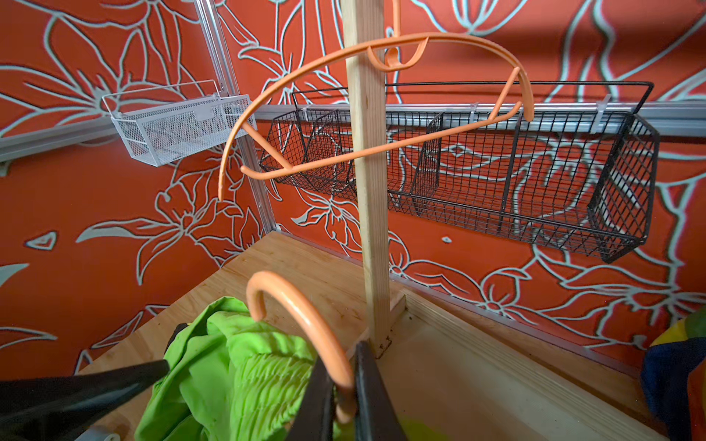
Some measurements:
The camera is separated from the spot at pixel <495, 304> by 21.8 inches.
Looking at the spot at pixel <384, 416> and the spot at pixel <521, 293>, the one further back is the spot at pixel <521, 293>.
The camera sees the spot at pixel <201, 328> at a depth of 10.3 inches.
The depth of the spot at pixel <380, 314> is 17.2 inches.
